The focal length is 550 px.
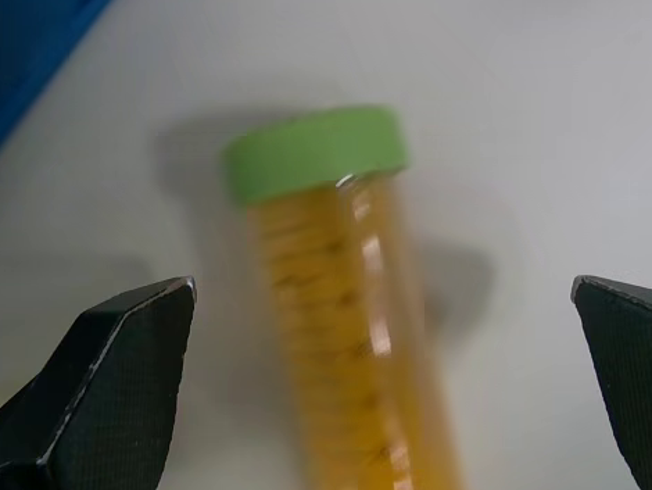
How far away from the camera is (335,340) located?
4.06 inches

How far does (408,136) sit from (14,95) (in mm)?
86

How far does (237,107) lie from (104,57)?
0.033m

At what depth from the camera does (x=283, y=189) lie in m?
0.099

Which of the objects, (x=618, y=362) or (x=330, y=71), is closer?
(x=618, y=362)

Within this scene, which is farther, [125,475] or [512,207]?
[512,207]

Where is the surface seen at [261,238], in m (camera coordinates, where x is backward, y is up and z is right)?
(-0.111, 0.001, -0.013)

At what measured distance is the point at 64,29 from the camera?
0.120m

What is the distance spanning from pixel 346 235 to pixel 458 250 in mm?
30

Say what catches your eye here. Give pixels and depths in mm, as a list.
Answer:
- yellow tube (344, 331): 103 mm

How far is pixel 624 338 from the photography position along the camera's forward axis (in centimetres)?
8.2

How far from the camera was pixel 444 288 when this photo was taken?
119mm

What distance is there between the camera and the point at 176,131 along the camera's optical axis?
4.82 inches

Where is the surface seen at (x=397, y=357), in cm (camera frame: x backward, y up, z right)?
(-10.2, -2.1, 1.3)

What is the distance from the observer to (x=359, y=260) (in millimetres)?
104

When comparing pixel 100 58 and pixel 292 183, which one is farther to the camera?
pixel 100 58

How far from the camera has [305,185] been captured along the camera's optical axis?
9.8 cm
